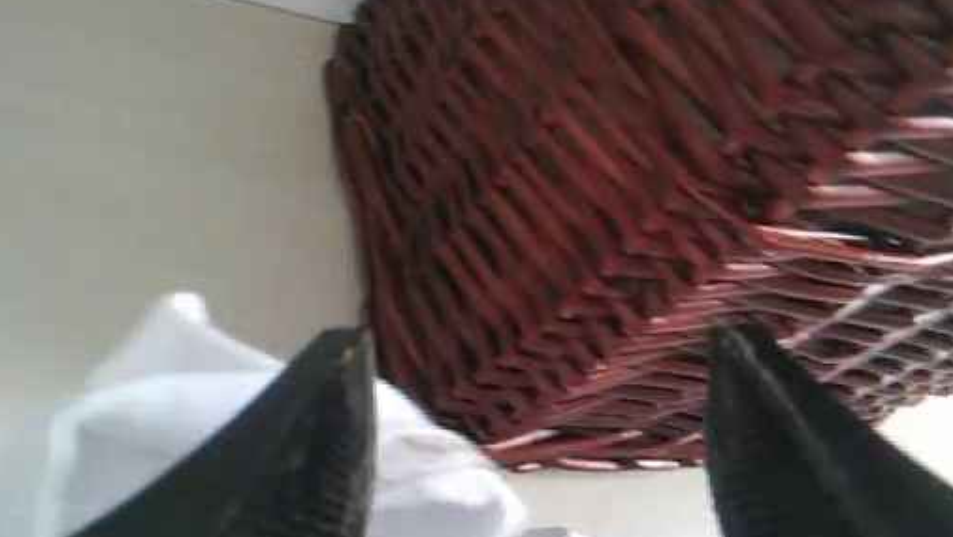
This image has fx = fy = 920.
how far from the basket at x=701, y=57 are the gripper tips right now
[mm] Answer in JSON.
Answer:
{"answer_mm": 135}
